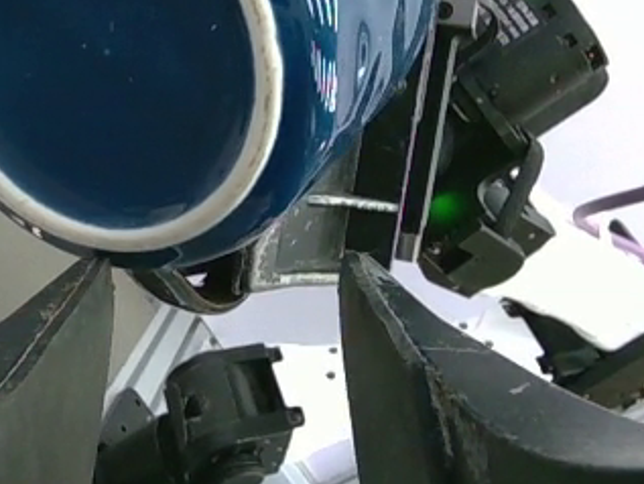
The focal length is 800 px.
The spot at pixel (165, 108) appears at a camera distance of 12.1 cm.
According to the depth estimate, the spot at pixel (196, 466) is 50.0 cm from the camera.
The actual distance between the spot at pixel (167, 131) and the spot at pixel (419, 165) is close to 15.5 cm.
